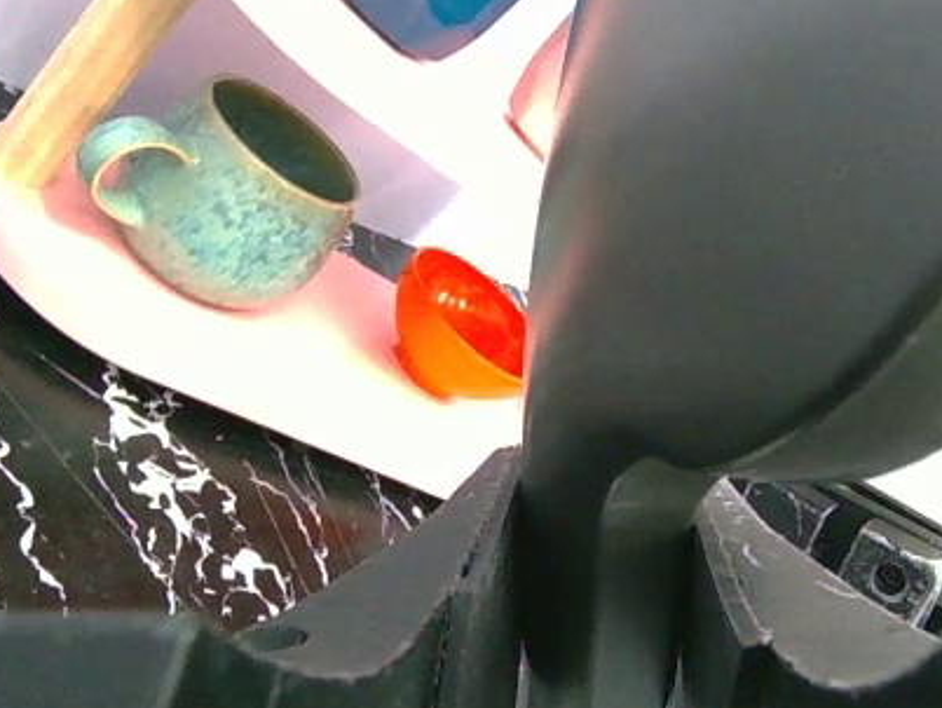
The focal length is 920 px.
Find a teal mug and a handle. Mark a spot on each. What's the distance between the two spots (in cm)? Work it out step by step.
Teal mug: at (228, 195), depth ≈ 41.6 cm
Handle: at (125, 137), depth ≈ 38.3 cm
Difference in the image plane ≈ 3.5 cm
Depth difference = 41.6 - 38.3 = 3.3 cm
Total distance = √(difference in the image plane² + depth difference²) = √(3.5² + 3.3²) = 4.8 cm
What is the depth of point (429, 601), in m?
0.084
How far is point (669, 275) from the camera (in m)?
0.082
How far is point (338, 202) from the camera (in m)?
0.480
